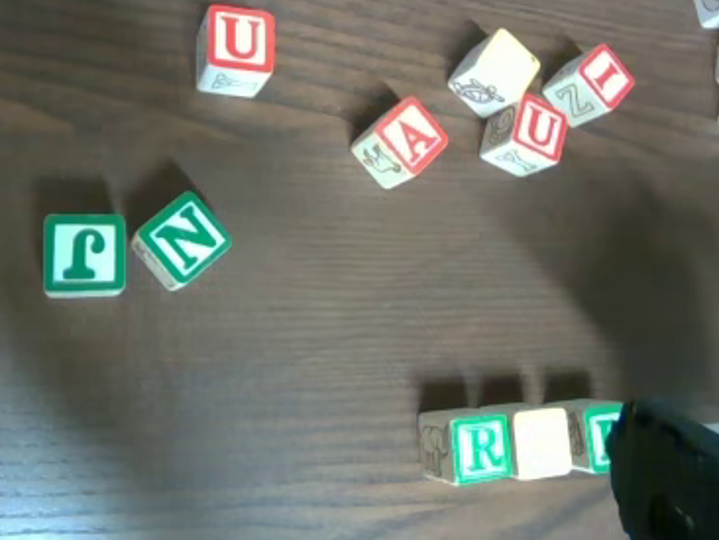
Q1. Numbering the items starting from the image's left edge, which gets number 1, the red-lettered cube @ (x=236, y=44) or the numbered cube @ (x=83, y=238)?
A1. the numbered cube

Q2. Would light from a torch held at the red-lettered cube @ (x=236, y=44) have to travel right or left across the picture to reach the numbered cube @ (x=83, y=238)?
A2. left

